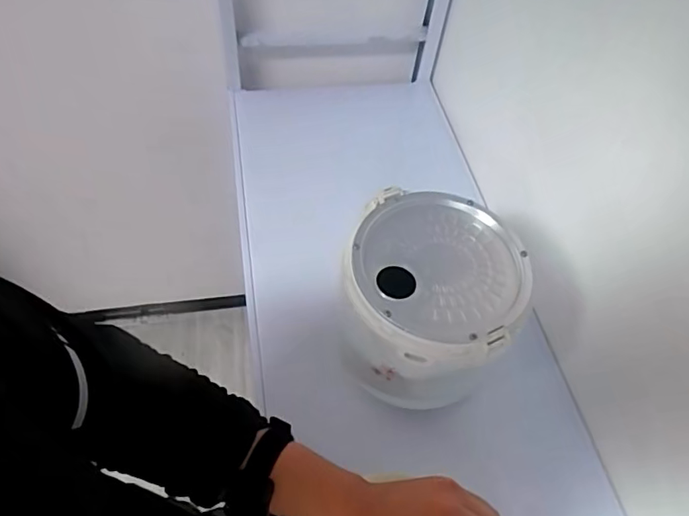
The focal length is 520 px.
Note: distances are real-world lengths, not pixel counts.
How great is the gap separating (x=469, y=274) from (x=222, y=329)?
1.347 m

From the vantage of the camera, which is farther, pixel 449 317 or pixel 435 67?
pixel 435 67

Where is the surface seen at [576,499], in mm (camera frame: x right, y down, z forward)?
(284, 296, 636)

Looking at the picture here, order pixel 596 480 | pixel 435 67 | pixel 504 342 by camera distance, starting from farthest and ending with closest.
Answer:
pixel 435 67, pixel 596 480, pixel 504 342

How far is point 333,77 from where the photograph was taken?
3.705ft

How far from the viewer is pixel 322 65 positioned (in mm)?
1080

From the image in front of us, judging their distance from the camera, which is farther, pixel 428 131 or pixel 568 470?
pixel 428 131

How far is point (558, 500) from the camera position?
0.645 metres

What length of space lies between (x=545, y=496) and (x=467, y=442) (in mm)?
110

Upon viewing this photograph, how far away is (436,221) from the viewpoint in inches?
22.90

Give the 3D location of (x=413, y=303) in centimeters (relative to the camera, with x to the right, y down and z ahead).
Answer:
(7.1, 4.7, 52.5)

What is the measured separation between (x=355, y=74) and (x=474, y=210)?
25.69 inches

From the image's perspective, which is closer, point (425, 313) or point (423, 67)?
point (425, 313)

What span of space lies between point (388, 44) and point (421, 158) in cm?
28.4

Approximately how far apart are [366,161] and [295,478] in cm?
91.0

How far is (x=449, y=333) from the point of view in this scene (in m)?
0.497

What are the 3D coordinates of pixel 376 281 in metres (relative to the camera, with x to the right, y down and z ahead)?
(0.034, 0.025, 0.541)

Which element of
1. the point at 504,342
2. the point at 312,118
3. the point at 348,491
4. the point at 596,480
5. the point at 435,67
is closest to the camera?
the point at 348,491

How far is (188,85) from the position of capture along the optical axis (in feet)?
3.439

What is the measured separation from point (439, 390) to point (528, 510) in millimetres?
222

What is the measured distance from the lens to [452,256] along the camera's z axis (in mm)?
564

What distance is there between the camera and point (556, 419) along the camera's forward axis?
2.187ft

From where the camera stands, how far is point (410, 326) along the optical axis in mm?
502
